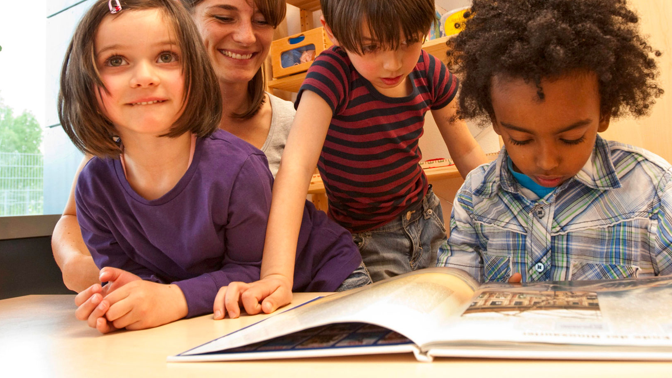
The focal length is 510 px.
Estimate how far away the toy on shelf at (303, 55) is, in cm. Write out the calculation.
Opposite edges: (271, 61), (331, 43)
True size ≈ 23.9 cm
Apparent size = √((331 − 271)² + (61 − 43)²) = 63 px
Depth = focal length × true size / apparent size = 510 × 23.9 / 63 = 193.5 cm
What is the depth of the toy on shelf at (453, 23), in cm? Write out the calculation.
Opposite edges: (469, 6), (443, 35)
True size ≈ 12.4 cm
Apparent size = √((469 − 443)² + (35 − 6)²) = 39 px
Depth = focal length × true size / apparent size = 510 × 12.4 / 39 = 162.2 cm
